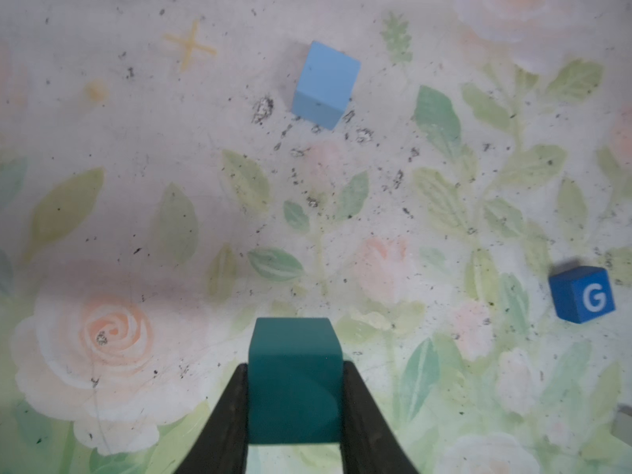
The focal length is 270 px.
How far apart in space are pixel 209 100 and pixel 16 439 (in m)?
0.22

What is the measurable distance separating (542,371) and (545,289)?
56 mm

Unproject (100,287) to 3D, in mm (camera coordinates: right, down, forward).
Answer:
(-132, 29, 153)

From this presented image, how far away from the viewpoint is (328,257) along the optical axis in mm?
180

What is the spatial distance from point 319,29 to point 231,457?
214mm

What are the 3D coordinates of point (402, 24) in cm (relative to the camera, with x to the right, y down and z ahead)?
(6.0, -13.9, 18.8)

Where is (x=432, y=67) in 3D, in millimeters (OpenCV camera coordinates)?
(81, -112, 192)

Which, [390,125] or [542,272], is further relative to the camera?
[542,272]

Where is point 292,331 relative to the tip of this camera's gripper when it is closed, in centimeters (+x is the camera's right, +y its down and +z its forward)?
(-0.1, -1.6, 0.3)

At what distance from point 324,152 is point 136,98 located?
12.2 centimetres

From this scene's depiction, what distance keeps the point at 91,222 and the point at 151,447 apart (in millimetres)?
135

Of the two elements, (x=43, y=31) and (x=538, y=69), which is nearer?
(x=43, y=31)

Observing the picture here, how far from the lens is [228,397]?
7.5 centimetres

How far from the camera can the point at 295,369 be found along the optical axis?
84 mm

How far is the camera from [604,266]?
8.66 inches

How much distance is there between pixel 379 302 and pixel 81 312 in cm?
18.7

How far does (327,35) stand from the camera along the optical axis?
17.8cm

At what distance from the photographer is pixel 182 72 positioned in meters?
0.16

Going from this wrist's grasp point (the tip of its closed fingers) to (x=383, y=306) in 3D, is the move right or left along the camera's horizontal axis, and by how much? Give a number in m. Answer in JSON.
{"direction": "right", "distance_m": 0.053}

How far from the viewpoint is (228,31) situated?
166 millimetres

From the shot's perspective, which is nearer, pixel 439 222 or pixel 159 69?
pixel 159 69

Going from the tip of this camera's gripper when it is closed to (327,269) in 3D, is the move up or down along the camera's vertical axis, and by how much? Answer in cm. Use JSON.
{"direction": "up", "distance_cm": 2.8}

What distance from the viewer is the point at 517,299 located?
0.21 m

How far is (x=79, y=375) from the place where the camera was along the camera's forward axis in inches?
5.99

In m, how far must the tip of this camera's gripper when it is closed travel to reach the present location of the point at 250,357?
0.02
